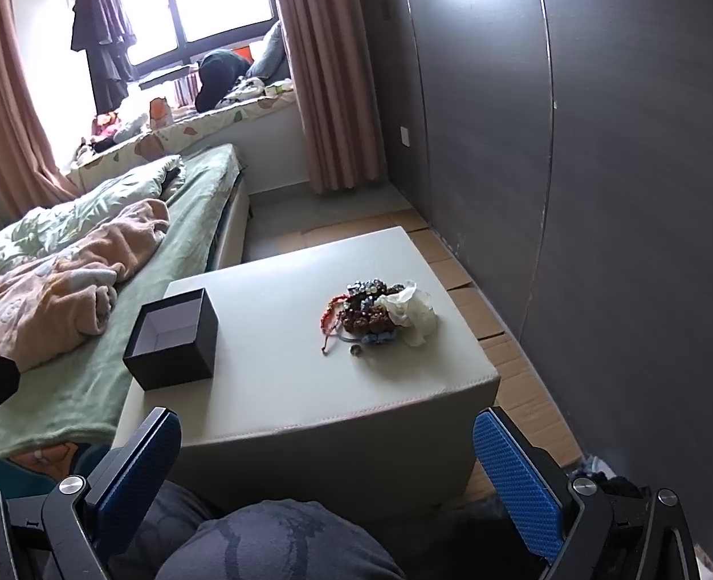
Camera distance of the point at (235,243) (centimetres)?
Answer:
Approximately 125.2 cm.
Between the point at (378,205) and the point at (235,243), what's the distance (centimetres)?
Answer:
I get 82.3 cm.
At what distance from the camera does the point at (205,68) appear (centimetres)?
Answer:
Roughly 175.1 cm from the viewpoint.
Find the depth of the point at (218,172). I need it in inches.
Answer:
Depth: 49.5 in.
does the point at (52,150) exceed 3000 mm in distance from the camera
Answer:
No
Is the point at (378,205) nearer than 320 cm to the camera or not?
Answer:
Yes
